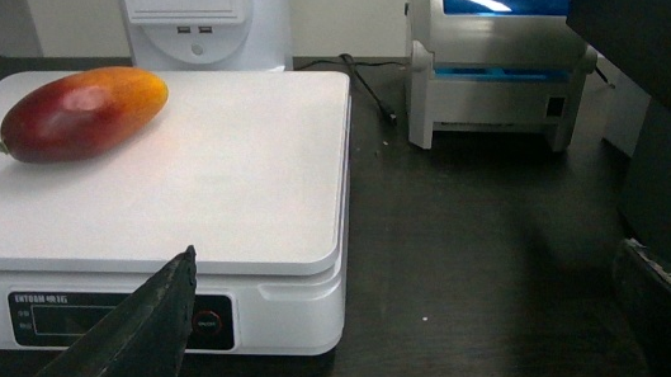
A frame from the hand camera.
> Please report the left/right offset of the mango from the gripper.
198 mm to the left
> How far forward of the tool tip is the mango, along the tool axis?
approx. 239 mm
